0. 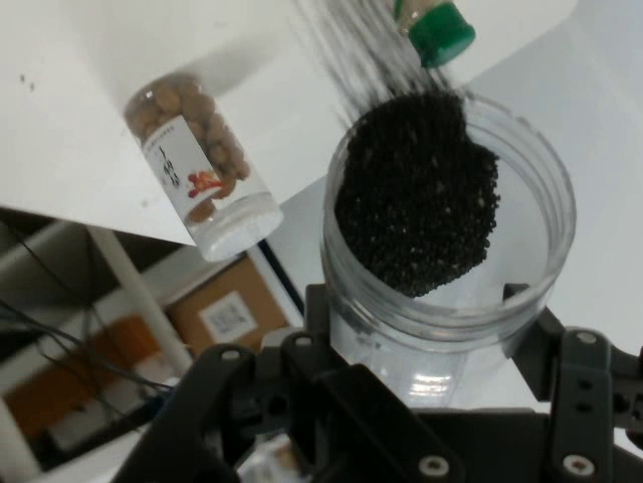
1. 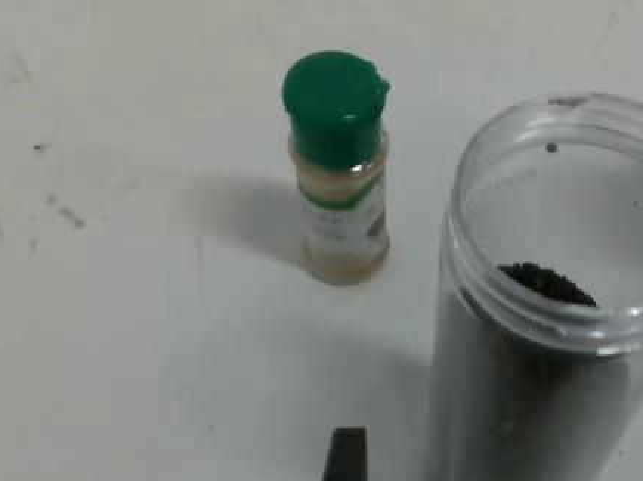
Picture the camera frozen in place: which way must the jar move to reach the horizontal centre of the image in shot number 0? Right
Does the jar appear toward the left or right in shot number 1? Right
